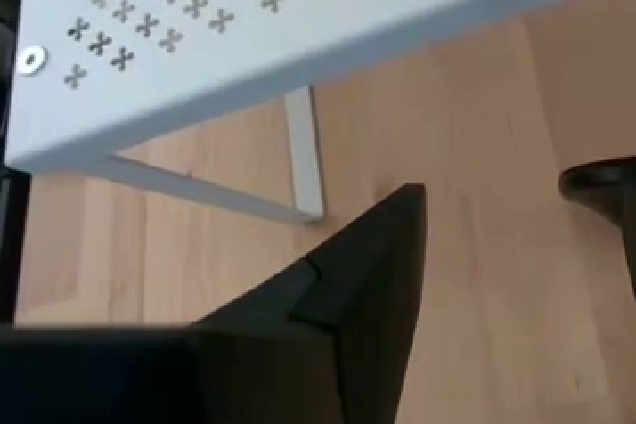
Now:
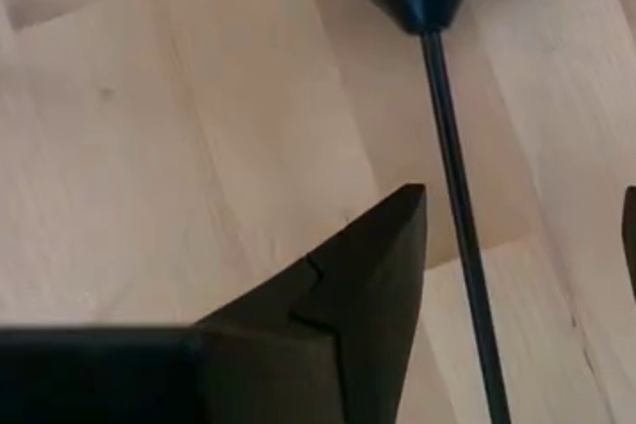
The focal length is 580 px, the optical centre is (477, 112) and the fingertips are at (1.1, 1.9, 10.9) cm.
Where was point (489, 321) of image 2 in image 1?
out of view
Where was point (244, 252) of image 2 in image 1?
[501, 393]
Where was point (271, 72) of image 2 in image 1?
[536, 261]
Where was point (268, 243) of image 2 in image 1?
[518, 389]
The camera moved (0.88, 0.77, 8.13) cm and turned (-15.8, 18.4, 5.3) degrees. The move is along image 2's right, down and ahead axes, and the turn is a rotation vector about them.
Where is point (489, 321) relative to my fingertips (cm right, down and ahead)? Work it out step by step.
In image 1: out of view, so can't triangulate
Estimated depth ≈ 15.4 cm
Right of the camera = (x - centre x) × depth / focal length = (489 - 477) × 15.4 / 580 = 0.3 cm
Down from the camera = (y - centre y) × depth / focal length = (321 - 112) × 15.4 / 580 = 5.5 cm
Offset = (right, down, depth) - fingertips = (0.3, 5.5, 15.4) - (1.1, 1.9, 10.9) = (-0.8, 3.6, 4.5) cm
Between the fingers? no
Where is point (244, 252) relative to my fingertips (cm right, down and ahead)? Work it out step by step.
In image 1: (501, 393)
Lens distortion: small
With the camera's turn undone = (501, 393) rotated by (15.8, -18.4, -5.3) degrees = (334, 225)
Disparity in x = 334 - 244 = 90 px
Pixels from centre = 334 - 477 = -143 px
Depth = (focal length × move right - pixels from centre × move ahead) / disparity = (580 × 0.88 - (-143) × 8.13) / 90 = (510.4 - (-1162.59)) / 90 = 1672.99 / 90 = 18.6 cm
Right of the camera = (x - centre x) × depth / focal length = (244 - 477) × 18.6 / 580 = -7.5 cm
Down from the camera = (y - centre y) × depth / focal length = (252 - 112) × 18.6 / 580 = 4.5 cm
Offset = (right, down, depth) - fingertips = (-7.5, 4.5, 18.6) - (1.1, 1.9, 10.9) = (-8.6, 2.6, 7.7) cm
Between the fingers? no
